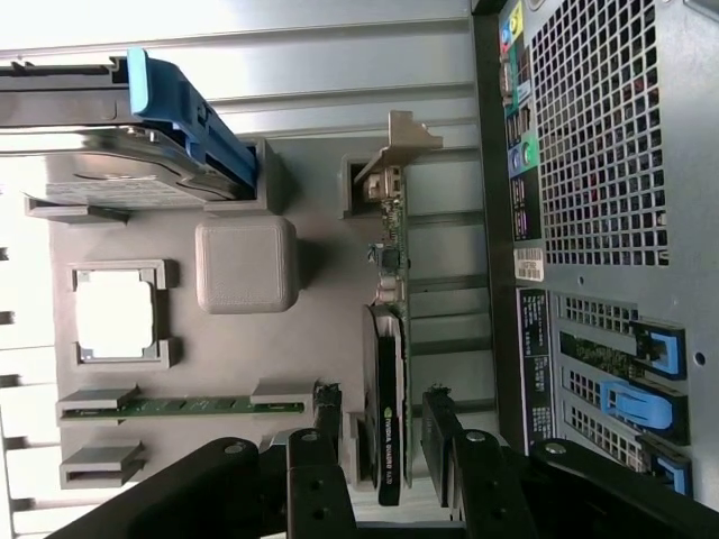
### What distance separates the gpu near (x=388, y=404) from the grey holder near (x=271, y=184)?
13 centimeters.

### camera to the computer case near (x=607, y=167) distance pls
16 centimeters.

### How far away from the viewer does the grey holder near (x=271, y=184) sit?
24 centimeters.

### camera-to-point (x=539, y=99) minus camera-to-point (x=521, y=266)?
-4 centimeters.

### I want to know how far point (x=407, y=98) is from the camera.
27 centimeters.

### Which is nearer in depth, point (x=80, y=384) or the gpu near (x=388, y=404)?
The gpu near (x=388, y=404).

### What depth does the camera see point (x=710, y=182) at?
12 centimeters.

